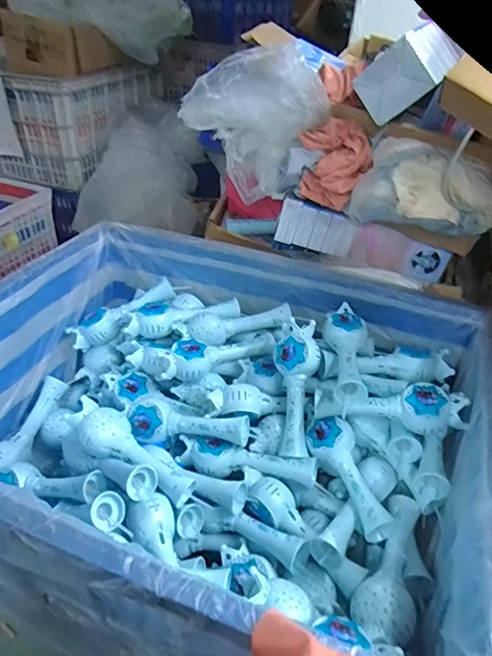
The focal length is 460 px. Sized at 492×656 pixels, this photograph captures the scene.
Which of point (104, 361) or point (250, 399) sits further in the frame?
point (104, 361)

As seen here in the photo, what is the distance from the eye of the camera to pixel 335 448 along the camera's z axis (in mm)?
731

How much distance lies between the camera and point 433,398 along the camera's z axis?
2.308 feet

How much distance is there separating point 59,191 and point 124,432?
138.2 cm

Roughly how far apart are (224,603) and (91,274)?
735 mm

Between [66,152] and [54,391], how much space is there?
1298 millimetres

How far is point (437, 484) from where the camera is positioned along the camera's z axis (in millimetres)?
662

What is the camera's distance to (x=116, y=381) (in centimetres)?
85.5

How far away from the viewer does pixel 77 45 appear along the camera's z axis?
1.801 m

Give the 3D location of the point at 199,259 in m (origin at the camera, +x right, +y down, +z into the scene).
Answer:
(-0.095, -0.140, 0.946)

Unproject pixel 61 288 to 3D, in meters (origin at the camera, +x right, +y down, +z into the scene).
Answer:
(-0.364, -0.079, 0.908)

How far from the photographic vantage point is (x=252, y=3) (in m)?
2.325

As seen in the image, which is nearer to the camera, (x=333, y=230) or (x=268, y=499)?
(x=268, y=499)

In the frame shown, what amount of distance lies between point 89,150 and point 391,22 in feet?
4.086

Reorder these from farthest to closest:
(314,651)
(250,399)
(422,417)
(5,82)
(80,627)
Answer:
(5,82) → (250,399) → (422,417) → (80,627) → (314,651)

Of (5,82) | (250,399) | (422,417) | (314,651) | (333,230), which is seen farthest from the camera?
(5,82)

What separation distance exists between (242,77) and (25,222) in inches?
51.09

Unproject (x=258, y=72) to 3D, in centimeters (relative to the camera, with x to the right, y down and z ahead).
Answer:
(2.1, -42.4, 76.4)

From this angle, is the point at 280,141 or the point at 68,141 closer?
the point at 280,141

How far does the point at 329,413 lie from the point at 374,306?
9.77 inches

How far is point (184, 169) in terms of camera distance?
1.675m

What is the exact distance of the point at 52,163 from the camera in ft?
6.110

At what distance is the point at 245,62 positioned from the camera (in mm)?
752
